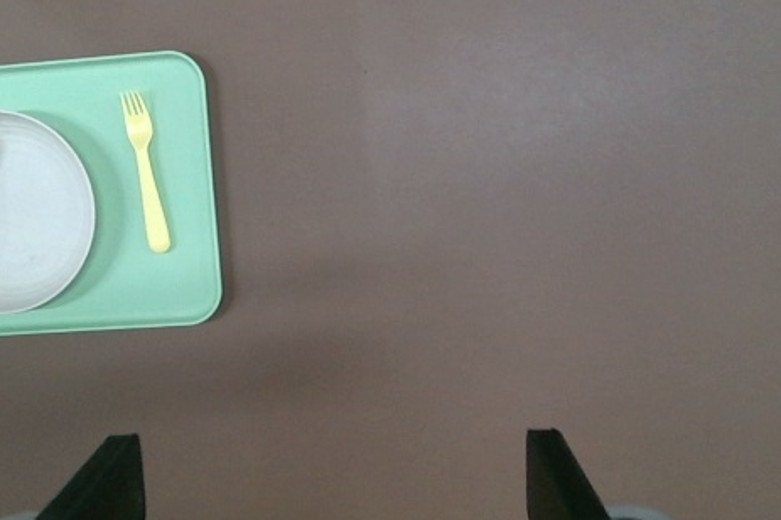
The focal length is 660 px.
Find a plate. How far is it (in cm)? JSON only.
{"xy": [27, 218], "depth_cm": 64.6}
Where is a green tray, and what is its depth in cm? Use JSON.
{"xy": [129, 286], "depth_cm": 64.4}
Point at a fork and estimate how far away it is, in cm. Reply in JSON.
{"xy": [135, 115], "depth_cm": 63.5}
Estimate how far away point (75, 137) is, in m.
0.64
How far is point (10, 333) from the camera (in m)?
0.66
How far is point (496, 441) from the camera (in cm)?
63.3
